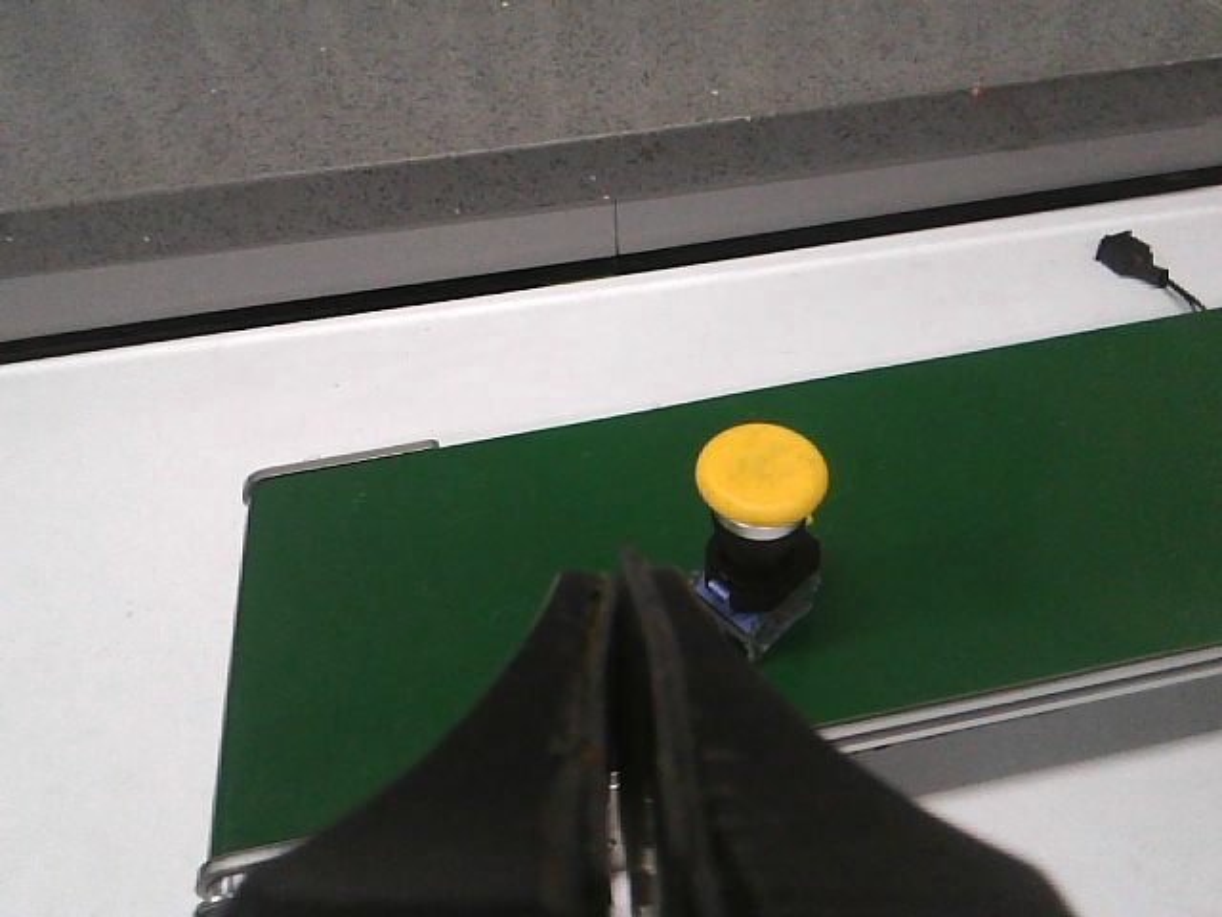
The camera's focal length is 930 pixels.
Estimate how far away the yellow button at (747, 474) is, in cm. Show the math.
True size ≈ 3.6 cm
Endpoints: (695, 474), (827, 474)
Size in pixels = 827 - 695 = 132 px
Depth = focal length × true size / size in pixels = 930 × 3.6 / 132 = 25.4 cm
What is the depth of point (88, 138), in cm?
53.0
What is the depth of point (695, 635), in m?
0.098
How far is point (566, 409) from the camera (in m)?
0.492
